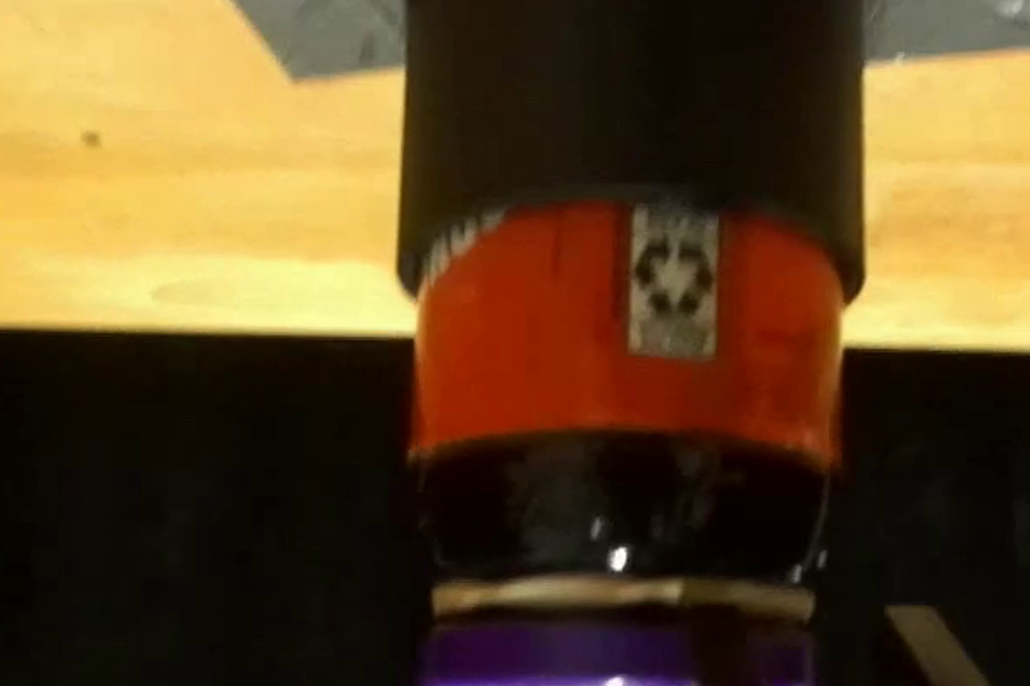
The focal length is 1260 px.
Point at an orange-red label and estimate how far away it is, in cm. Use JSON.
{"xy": [623, 317], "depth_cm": 17.8}
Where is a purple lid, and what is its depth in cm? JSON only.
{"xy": [561, 661], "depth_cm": 17.5}
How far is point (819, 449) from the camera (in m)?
0.19
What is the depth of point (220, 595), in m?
0.67
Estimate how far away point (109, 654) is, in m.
0.67
